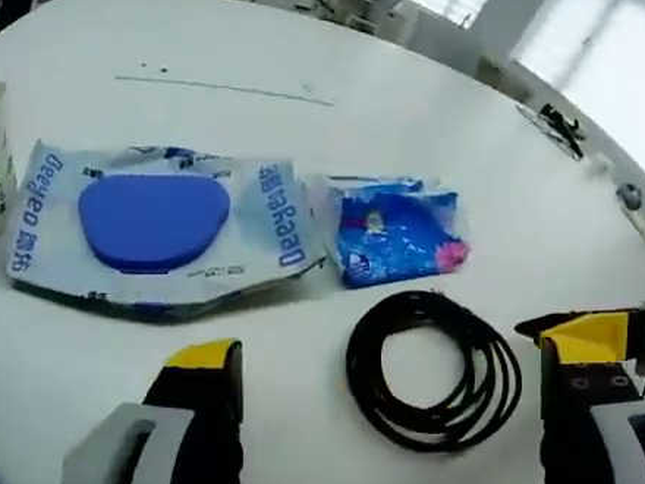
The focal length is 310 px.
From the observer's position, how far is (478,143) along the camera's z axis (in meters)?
0.495

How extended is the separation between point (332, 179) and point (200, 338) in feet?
0.587

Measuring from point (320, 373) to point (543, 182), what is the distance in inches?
23.20

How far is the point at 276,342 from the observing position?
0.559ft

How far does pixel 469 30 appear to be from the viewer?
2.318 m

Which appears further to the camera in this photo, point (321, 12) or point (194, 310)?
point (321, 12)

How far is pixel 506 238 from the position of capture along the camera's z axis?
1.035 ft

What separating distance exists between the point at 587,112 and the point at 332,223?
7.904 feet

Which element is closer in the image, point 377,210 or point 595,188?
point 377,210

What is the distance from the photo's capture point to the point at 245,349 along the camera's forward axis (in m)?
0.162

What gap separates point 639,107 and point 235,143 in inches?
94.33

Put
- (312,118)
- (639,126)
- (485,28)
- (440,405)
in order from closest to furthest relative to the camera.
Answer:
1. (440,405)
2. (312,118)
3. (639,126)
4. (485,28)

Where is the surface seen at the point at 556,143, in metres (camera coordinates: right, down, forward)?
(0.896, -0.375, 0.910)

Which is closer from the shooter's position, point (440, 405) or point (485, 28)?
point (440, 405)

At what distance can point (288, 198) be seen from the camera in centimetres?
20.1

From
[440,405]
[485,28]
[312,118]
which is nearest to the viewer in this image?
[440,405]

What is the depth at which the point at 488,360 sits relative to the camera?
0.178 meters

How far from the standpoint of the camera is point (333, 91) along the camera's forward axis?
0.414m

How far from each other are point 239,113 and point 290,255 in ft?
0.639

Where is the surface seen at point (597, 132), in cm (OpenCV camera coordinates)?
(185.3, -72.1, 140.5)

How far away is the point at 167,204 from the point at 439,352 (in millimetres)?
205

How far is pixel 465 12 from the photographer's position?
92.94 inches

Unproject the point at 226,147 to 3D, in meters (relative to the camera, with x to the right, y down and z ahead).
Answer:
(-0.089, -0.081, 0.261)
